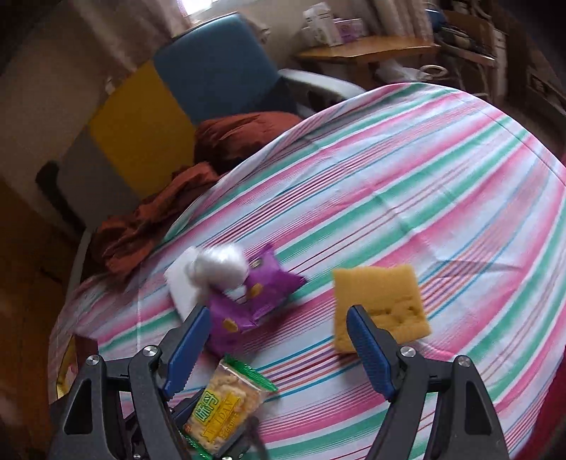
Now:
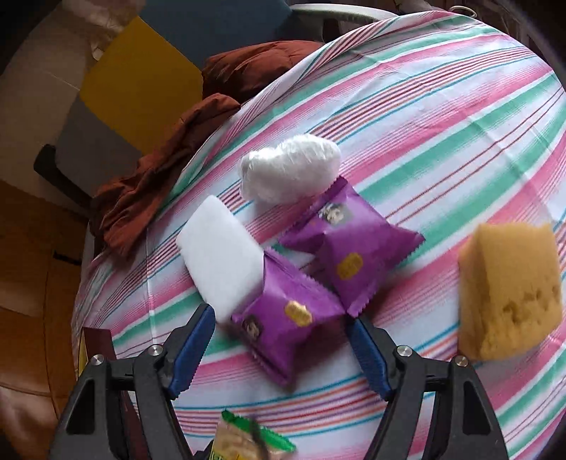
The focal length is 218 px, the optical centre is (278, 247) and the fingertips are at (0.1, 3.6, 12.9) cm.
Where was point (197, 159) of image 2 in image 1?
[183, 218]
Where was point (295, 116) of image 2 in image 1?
[253, 194]
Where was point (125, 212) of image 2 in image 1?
[124, 247]
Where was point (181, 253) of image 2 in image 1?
[167, 283]
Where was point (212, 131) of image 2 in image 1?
[195, 198]
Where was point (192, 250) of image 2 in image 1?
[175, 282]
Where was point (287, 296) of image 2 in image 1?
[224, 315]
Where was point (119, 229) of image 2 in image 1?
[119, 259]
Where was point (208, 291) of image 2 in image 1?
[183, 308]
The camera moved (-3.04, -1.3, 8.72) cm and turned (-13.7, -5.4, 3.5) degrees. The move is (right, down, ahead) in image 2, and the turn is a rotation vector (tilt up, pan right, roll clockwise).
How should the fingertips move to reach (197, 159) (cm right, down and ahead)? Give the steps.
Same point in image 1: (183, 218)
Lens distortion: too large to triangulate
Depth ≈ 21.7 cm
Right of the camera ≈ -9.0 cm
Down from the camera ≈ -9.8 cm
Offset = (right, down, depth) - fingertips = (-9.0, -9.8, 21.7) - (0.1, 3.6, 12.9) = (-9.1, -13.4, 8.8) cm
Between the fingers? no
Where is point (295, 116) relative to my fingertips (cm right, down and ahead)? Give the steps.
Same point in image 1: (253, 194)
Lens distortion: too large to triangulate
Depth ≈ 17.6 cm
Right of the camera ≈ 1.7 cm
Down from the camera ≈ -12.1 cm
Offset = (right, down, depth) - fingertips = (1.7, -12.1, 17.6) - (0.1, 3.6, 12.9) = (1.6, -15.7, 4.7) cm
Between the fingers? no
